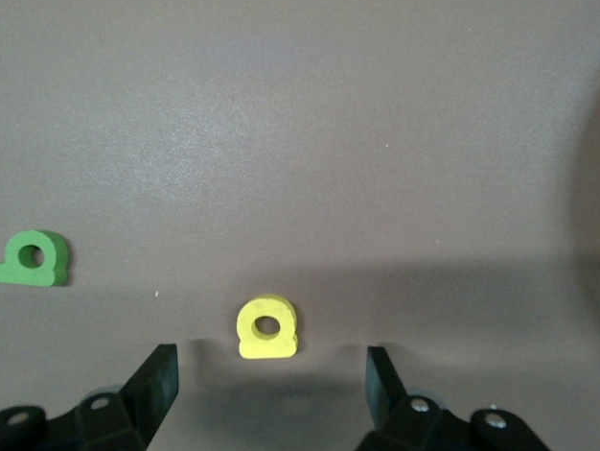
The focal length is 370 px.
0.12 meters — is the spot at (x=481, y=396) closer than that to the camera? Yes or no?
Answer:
no
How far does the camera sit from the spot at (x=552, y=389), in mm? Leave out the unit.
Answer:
151
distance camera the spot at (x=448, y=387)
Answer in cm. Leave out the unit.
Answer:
15.4
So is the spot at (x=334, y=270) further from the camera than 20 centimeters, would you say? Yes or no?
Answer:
no
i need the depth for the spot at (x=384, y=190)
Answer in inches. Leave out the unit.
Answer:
6.1
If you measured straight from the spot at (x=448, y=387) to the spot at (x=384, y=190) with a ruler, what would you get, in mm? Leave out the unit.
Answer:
86
